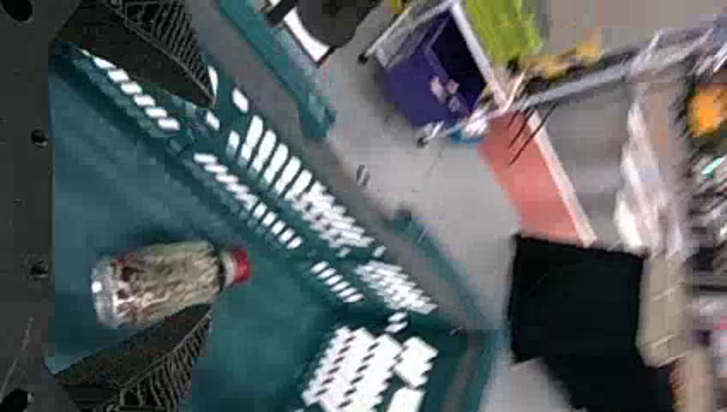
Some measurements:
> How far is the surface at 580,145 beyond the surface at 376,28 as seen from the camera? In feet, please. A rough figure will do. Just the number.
3
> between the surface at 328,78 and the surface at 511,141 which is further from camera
surface at 511,141
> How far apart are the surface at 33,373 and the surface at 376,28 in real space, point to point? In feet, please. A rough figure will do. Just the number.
7
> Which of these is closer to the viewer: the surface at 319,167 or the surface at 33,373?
surface at 33,373
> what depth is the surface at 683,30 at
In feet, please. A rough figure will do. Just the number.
5
